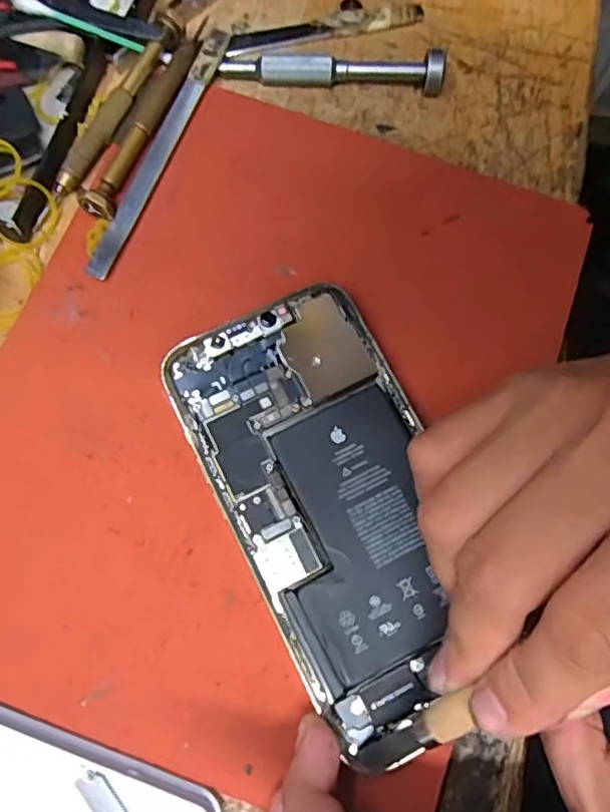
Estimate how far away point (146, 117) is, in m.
0.248
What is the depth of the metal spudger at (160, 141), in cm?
25.4
